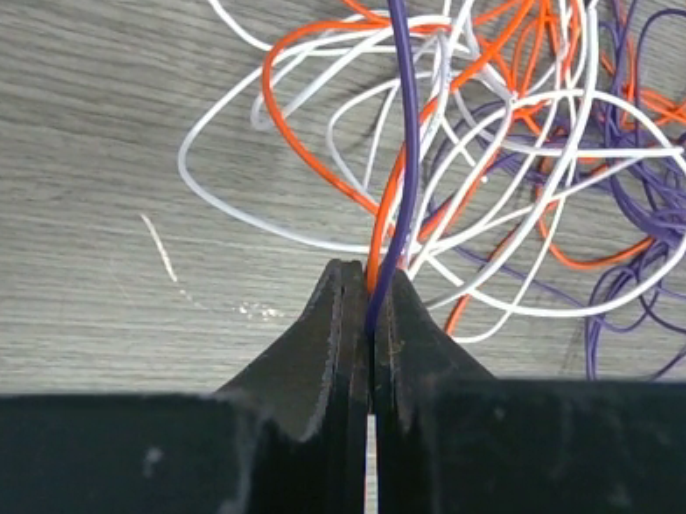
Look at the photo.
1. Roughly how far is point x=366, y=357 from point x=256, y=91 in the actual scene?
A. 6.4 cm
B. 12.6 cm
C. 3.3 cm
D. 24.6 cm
B
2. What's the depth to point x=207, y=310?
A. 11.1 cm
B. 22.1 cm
B
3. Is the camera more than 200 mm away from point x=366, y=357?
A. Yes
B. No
B
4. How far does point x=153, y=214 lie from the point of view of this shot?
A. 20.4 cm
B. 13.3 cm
A
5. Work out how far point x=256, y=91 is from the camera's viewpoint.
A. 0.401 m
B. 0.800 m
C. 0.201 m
C
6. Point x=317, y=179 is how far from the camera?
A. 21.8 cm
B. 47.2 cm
A
